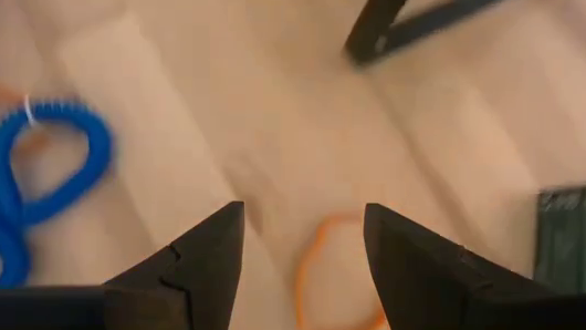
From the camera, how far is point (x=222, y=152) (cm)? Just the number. 17.5
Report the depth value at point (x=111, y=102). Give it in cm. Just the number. 17.2
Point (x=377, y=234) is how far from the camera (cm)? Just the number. 9.5
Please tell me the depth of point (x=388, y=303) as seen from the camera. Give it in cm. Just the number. 9.1
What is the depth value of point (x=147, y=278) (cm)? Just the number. 6.1
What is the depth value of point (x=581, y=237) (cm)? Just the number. 16.2
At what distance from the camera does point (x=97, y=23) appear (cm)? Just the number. 17.8
